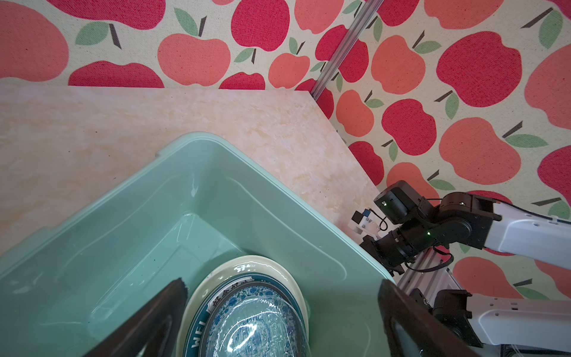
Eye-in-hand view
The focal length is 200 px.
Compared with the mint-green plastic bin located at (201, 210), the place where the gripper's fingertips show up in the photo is lower.
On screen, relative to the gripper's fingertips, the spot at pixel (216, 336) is lower.
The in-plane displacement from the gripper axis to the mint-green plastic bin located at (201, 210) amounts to 155 millimetres to the left and 141 millimetres down.
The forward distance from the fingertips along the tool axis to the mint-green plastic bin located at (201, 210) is 252 millimetres.
